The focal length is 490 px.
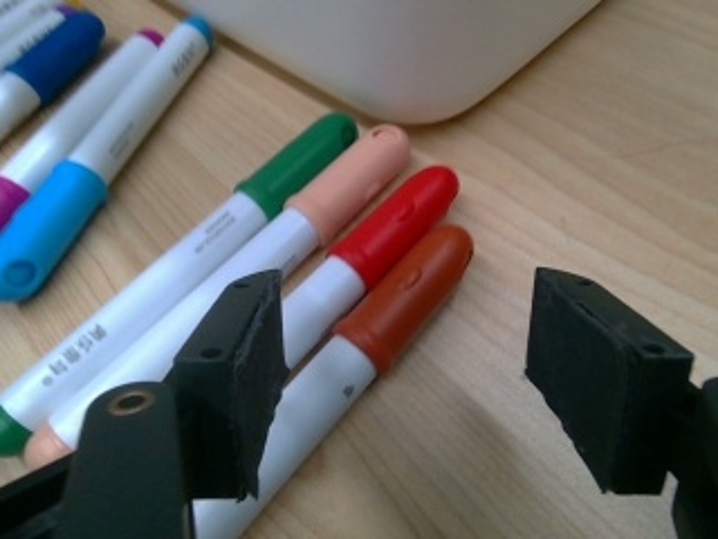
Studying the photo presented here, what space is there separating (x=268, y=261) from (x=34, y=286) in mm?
70

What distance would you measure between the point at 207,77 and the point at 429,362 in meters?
0.150

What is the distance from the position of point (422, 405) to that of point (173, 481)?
0.082m

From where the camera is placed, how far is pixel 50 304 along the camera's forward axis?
0.483ft

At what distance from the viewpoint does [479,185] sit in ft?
0.532

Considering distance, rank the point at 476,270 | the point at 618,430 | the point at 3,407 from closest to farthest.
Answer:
the point at 618,430, the point at 3,407, the point at 476,270

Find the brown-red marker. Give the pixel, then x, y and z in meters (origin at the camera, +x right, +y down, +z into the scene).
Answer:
[400,297], at (0.011, 0.007, 0.124)

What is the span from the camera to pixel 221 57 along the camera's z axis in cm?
20.8

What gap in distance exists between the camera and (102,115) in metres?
0.171

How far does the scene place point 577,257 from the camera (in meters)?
0.145

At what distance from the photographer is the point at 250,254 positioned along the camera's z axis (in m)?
0.134

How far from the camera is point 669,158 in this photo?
0.163 m

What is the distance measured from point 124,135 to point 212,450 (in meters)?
0.137

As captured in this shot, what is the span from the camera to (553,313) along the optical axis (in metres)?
0.086

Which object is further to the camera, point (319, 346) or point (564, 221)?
point (564, 221)

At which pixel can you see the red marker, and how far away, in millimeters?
(384, 236), 135 millimeters

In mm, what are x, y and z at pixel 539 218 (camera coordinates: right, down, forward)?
(57, -16, 153)

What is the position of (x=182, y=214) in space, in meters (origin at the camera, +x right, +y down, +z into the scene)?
(-0.059, -0.018, 0.163)

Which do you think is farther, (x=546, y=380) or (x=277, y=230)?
(x=277, y=230)
